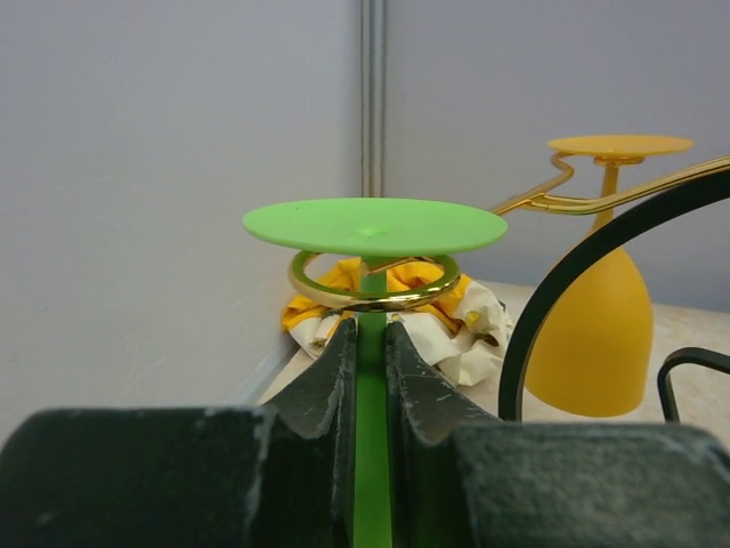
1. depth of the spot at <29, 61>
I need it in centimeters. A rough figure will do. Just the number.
23
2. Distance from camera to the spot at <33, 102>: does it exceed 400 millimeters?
no
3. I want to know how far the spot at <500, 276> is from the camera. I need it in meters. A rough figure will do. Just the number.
0.74
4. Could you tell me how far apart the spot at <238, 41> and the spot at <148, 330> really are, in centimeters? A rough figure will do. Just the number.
26
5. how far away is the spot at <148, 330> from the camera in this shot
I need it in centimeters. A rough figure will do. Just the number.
34
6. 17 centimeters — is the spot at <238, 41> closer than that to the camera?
no
